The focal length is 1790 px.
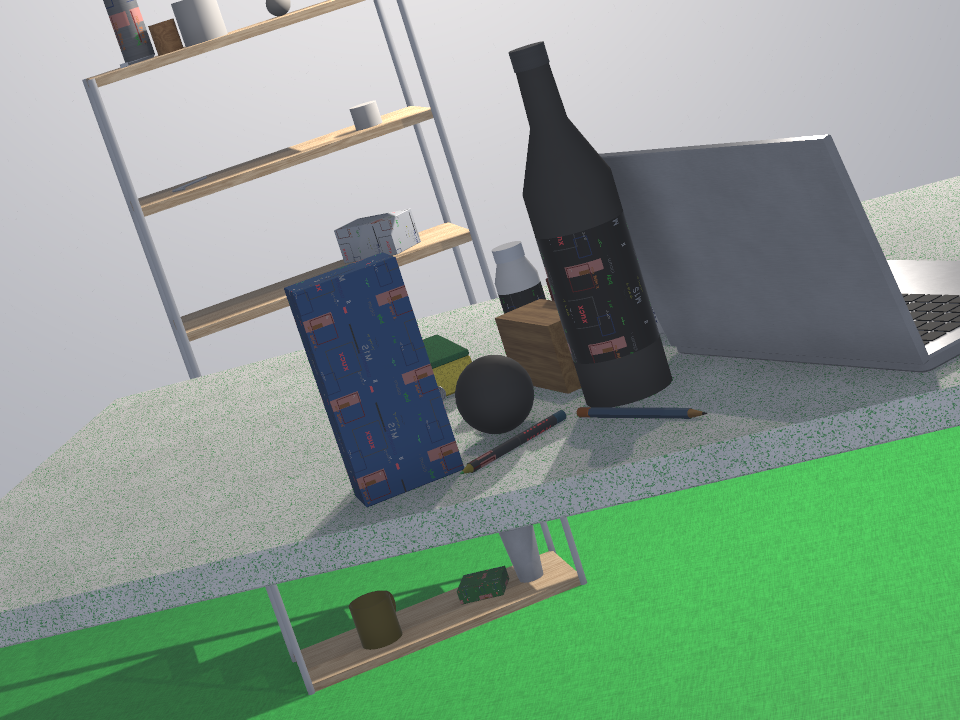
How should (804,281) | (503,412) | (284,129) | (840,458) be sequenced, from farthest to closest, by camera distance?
(284,129)
(840,458)
(503,412)
(804,281)

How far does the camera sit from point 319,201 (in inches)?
191.71

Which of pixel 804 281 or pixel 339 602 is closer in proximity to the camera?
pixel 804 281

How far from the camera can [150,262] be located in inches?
124.42

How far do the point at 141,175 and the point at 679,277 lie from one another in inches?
134.99

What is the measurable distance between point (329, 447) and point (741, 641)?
1377mm

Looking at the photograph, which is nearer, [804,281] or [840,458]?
[804,281]

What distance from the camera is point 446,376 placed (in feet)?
5.505

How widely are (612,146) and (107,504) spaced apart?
11.589 ft

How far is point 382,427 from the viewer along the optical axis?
1.418m

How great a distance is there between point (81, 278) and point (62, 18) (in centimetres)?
67.7

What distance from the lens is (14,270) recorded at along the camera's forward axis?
15.385ft

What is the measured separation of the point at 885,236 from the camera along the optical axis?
1.755 m

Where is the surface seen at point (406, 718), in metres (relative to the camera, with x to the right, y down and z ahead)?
(-0.121, 0.592, 2.952)

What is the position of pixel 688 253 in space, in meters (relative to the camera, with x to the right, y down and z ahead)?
(0.172, -0.088, 1.471)

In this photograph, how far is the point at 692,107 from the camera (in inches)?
200.97

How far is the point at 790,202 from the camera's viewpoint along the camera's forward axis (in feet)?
4.349
